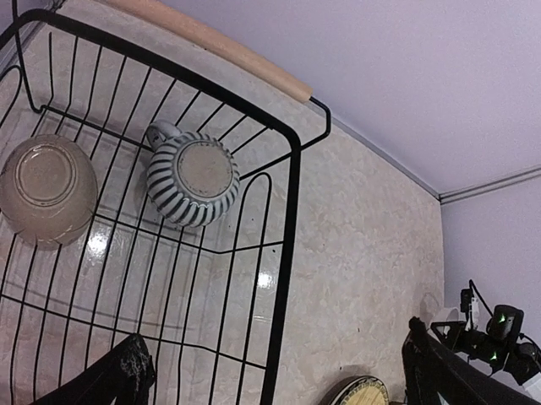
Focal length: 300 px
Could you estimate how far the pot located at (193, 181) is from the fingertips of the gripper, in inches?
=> 8.3 inches.
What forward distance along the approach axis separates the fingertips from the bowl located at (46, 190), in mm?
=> 130 millimetres.
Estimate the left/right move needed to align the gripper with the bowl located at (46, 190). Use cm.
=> Left: 19.4 centimetres.
